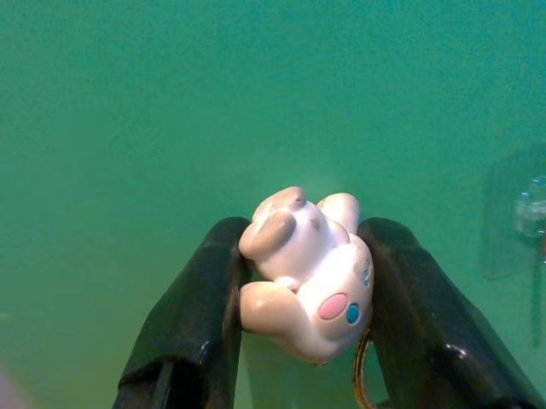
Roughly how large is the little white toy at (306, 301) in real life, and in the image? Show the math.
Physical size ≈ 3.7 cm
Endpoints: (306, 197), (306, 360)
Size in pixels = 360 - 197 = 163 px
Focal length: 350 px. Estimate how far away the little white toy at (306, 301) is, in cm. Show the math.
Distance from the camera = focal length × physical size / size in pixels = 350 × 3.7 / 163 = 7.9 cm
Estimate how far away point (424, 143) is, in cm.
10.4
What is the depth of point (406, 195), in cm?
10.9
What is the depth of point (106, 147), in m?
0.098
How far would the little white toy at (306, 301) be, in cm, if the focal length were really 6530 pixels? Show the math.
Distance from the camera = focal length × physical size / size in pixels = 6530 × 3.7 / 163 = 148.2 cm
